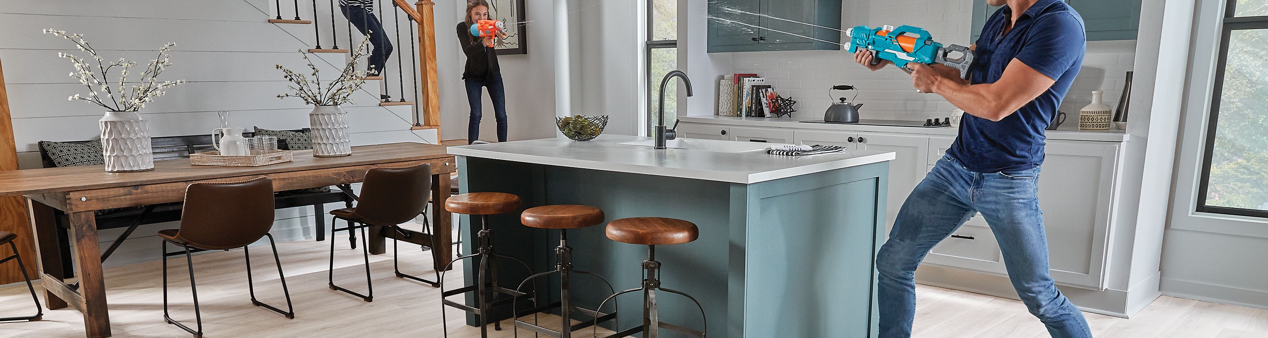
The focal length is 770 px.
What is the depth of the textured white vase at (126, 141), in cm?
340.4
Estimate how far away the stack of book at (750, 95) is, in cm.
503.9
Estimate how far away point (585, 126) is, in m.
3.369
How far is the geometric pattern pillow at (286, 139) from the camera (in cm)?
524.2
